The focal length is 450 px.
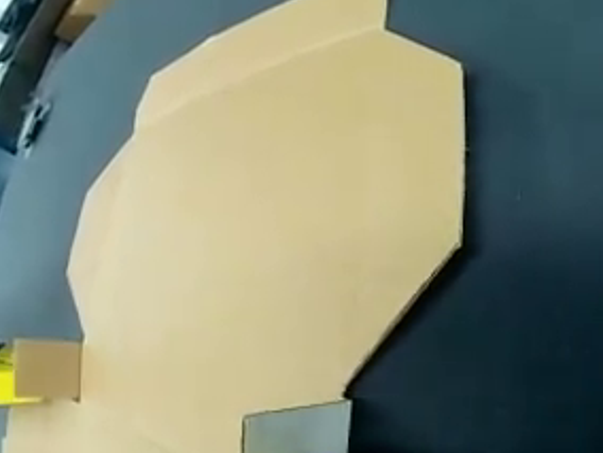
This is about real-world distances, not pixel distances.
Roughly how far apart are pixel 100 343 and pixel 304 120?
170 mm

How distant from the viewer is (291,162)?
0.175m

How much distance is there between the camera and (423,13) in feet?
0.522

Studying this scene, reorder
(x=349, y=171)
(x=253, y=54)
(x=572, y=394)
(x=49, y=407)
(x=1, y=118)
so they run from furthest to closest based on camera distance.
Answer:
(x=1, y=118) > (x=49, y=407) > (x=253, y=54) > (x=349, y=171) > (x=572, y=394)

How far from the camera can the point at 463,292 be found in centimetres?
11.5

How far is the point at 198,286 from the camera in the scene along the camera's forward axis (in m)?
0.188

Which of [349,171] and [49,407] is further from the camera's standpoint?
[49,407]

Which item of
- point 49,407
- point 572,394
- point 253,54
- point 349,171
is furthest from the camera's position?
point 49,407

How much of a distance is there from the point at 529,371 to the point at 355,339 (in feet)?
0.174

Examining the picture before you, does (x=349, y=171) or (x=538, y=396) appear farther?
(x=349, y=171)

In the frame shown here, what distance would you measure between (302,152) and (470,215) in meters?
0.074

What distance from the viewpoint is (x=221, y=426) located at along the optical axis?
154mm

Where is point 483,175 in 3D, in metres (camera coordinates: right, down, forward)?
(0.053, -0.016, 0.123)

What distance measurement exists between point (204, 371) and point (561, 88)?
164 millimetres

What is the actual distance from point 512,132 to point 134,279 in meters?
0.194

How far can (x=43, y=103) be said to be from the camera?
22.60 inches

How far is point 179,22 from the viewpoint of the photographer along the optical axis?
12.51 inches

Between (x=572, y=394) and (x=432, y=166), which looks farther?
(x=432, y=166)

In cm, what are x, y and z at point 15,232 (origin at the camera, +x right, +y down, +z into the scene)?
(-35.3, -0.4, 47.5)

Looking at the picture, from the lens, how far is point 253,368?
0.501 feet

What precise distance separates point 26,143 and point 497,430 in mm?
660

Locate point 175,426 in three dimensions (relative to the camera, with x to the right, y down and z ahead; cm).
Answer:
(-5.4, 8.4, 17.1)

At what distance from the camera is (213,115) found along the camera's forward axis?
22.7 cm
